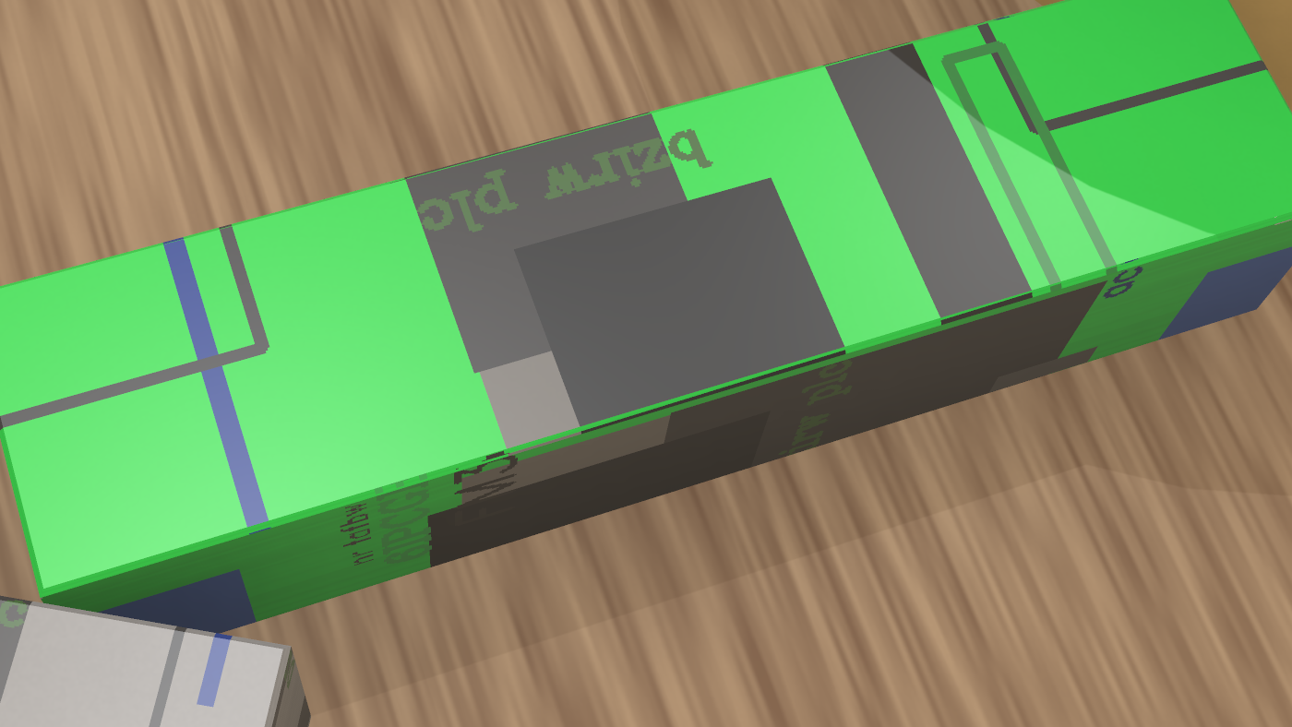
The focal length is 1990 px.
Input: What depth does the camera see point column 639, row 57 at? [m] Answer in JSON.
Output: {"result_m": 0.345}
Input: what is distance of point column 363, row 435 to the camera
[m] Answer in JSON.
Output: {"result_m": 0.271}
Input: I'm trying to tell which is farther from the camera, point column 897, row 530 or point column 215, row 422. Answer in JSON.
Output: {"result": "point column 897, row 530"}
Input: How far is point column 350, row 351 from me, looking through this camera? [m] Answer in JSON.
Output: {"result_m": 0.276}
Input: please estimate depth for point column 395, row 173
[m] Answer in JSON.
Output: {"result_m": 0.331}
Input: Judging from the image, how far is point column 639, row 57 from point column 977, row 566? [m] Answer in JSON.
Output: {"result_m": 0.106}
